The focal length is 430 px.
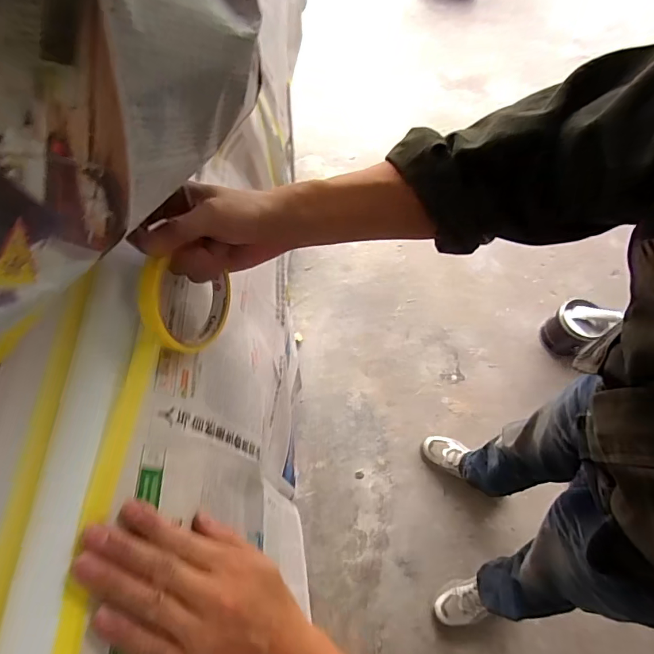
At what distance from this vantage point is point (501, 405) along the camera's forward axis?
4.522 feet

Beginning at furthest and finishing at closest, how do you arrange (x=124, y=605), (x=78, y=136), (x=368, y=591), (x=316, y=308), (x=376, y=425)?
(x=316, y=308), (x=376, y=425), (x=368, y=591), (x=124, y=605), (x=78, y=136)

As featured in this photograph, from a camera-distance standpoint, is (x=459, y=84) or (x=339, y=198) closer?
(x=339, y=198)

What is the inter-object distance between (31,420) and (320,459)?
113.6 cm

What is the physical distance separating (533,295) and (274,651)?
4.791 feet

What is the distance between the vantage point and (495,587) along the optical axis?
1.062 m

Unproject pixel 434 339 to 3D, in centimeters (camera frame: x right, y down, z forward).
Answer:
(36.7, 4.4, 146.5)

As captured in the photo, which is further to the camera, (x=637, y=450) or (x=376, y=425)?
(x=376, y=425)

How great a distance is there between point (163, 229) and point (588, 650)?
1431 millimetres

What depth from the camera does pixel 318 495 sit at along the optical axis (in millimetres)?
1278

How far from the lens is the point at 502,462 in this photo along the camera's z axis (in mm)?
975

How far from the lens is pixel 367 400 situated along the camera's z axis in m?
1.370

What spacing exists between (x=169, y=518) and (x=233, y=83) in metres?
0.283

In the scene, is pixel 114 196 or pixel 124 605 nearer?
pixel 114 196

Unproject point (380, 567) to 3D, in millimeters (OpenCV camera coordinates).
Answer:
(150, 672, 1202)

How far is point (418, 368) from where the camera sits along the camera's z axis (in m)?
1.432

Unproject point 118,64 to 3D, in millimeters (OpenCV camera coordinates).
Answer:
(-99, -125, 205)

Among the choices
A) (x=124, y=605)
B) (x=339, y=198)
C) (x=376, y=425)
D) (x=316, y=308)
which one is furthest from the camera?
(x=316, y=308)

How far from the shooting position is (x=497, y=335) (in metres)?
1.470

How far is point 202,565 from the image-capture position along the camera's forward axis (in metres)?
0.278

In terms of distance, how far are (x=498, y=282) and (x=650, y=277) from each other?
4.088 ft

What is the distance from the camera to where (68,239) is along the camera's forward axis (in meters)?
0.211

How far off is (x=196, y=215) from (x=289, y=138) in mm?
1259
